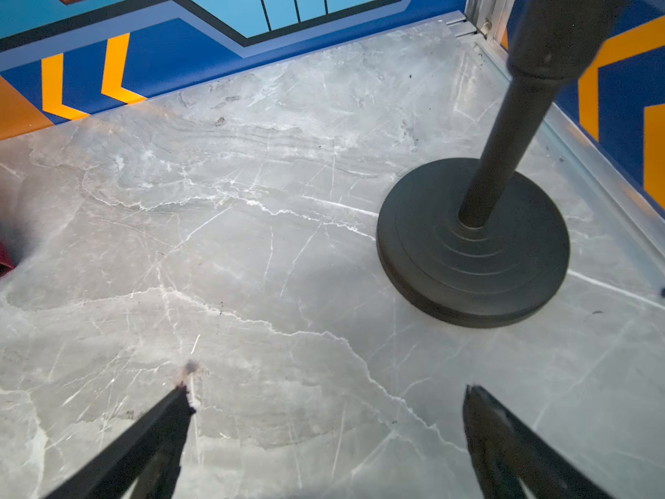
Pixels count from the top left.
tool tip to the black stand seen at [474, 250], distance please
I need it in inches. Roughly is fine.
5
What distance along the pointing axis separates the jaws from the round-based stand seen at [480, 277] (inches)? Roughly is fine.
3
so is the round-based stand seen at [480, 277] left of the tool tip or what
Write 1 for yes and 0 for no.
0
